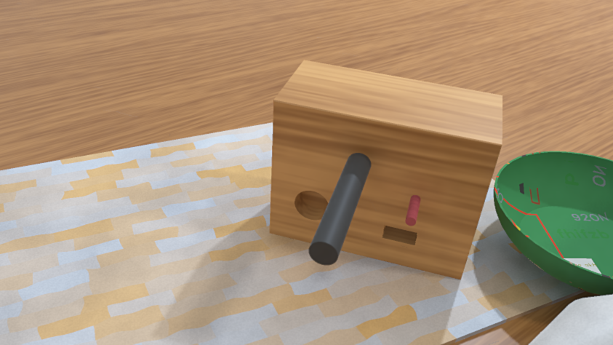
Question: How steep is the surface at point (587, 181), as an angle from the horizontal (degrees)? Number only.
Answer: 52

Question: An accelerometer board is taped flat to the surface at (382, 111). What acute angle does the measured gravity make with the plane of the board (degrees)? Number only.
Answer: 90

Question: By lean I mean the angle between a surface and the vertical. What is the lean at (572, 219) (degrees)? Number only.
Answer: 90

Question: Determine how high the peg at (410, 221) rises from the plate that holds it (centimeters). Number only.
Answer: 2

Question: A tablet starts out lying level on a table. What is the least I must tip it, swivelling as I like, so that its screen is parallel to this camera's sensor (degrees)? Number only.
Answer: 55

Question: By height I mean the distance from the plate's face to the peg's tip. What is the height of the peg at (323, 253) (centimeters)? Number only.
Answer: 7

